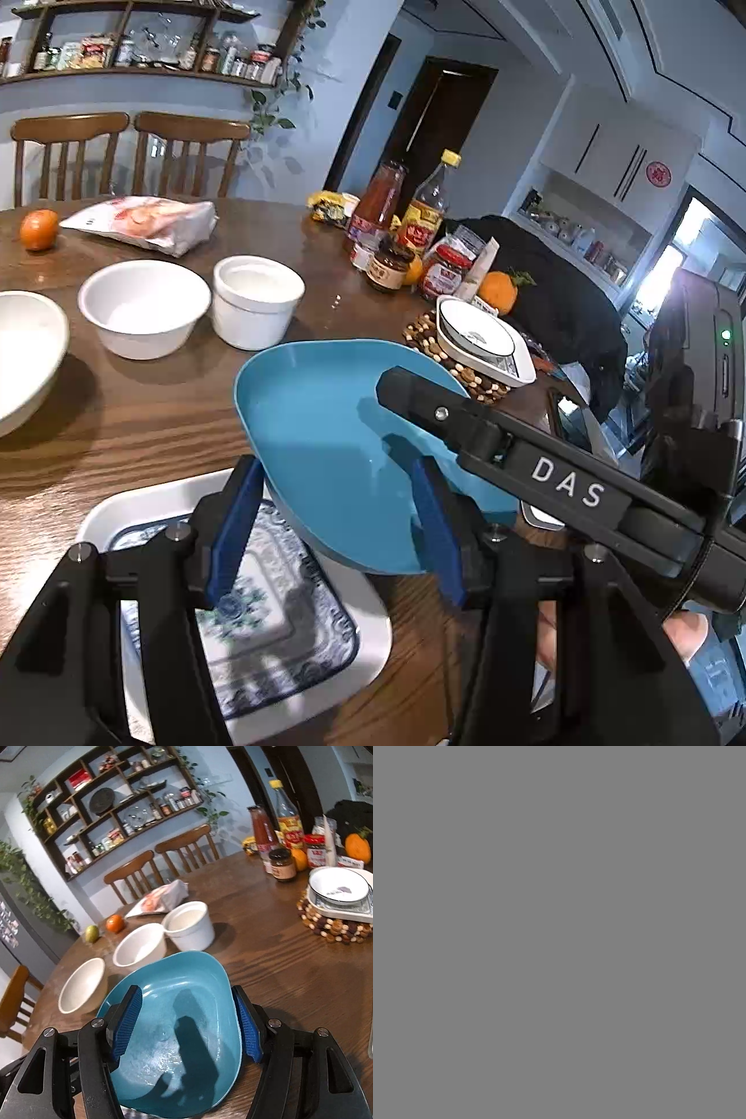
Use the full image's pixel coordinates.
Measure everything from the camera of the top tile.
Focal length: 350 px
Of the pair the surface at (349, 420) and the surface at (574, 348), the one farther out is the surface at (574, 348).
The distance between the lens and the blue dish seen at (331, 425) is 16.6 cm.
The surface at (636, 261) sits 180.7 cm from the camera.
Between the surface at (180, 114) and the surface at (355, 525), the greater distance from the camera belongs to the surface at (180, 114).
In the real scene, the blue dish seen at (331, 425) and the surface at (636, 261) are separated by 258.4 cm, point to point.
